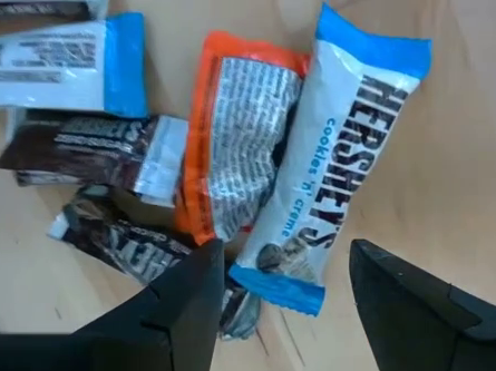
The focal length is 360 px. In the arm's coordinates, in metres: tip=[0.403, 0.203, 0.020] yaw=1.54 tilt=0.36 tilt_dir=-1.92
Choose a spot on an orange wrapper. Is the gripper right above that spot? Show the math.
Orange wrapper: at (231, 133)
Spot straight below the gripper: (298, 256)
Error right in the picture ≈ -0.018 m
Error up in the picture ≈ 0.037 m
Picture right, in the arm's axes = (cos(yaw), sin(yaw)) = (cos(1.54), sin(1.54)) = (0.031, 1.000)
Picture up, in the arm's axes = (-sin(yaw), cos(yaw)) = (-1.000, 0.031)
Move = error right × picture right + error up × picture up = -0.018 × (0.031, 1.000) + 0.037 × (-1.000, 0.031) = (-0.038, -0.017) m
Goal = tip + move = (0.403, 0.203) + (-0.038, -0.017) = (0.365, 0.186) m
Length of the move = √((-0.038)² + (-0.017)²) = 0.042 m
Lined up (within 0.02 m)? 0.042 ≥ 0.02, so no
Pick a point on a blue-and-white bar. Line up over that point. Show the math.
Blue-and-white bar: at (337, 167)
Spot straight below the gripper: (298, 256)
Error right in the picture ≈ 0.010 m
Error up in the picture ≈ 0.028 m
Picture right, in the arm's axes = (cos(yaw), sin(yaw)) = (cos(1.54), sin(1.54)) = (0.031, 1.000)
Picture up, in the arm's axes = (-sin(yaw), cos(yaw)) = (-1.000, 0.031)
Move = error right × picture right + error up × picture up = 0.010 × (0.031, 1.000) + 0.028 × (-1.000, 0.031) = (-0.028, 0.011) m
Goal = tip + move = (0.403, 0.203) + (-0.028, 0.011) = (0.375, 0.214) m
Length of the move = √((-0.028)² + 0.011²) = 0.030 m
Lined up before the move (within 0.02 m)? 0.030 ≥ 0.02, so no
